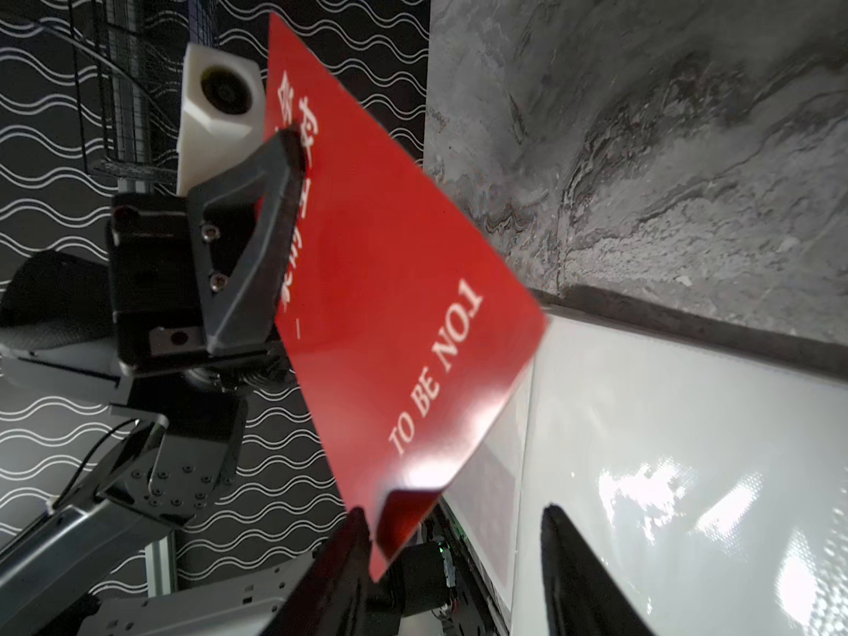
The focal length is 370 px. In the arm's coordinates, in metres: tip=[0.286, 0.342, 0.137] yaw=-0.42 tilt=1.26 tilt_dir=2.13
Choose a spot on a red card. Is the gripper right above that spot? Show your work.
Red card: at (412, 326)
Going straight down, the gripper lands at: (743, 480)
Offset right in the picture ≈ 0.012 m, ignoring height (the point only appears left of the landing spot because of the viewpoint)
Offset up in the picture ≈ 0.048 m
Picture right, in the arm's axes = (cos(yaw), sin(yaw)) = (cos(-0.42), sin(-0.42)) = (0.913, -0.408)
Picture up, in the arm's axes = (-sin(yaw), cos(yaw)) = (0.408, 0.913)
Move = offset right × picture right + offset up × picture up = 0.012 × (0.913, -0.408) + 0.048 × (0.408, 0.913) = (0.031, 0.039) m
Target = tip + move = (0.286, 0.342) + (0.031, 0.039) = (0.317, 0.381) m
Distance to move = √(0.031² + 0.039²) = 0.050 m
Lined up (within 0.02 m)? 0.050 ≥ 0.02, so no
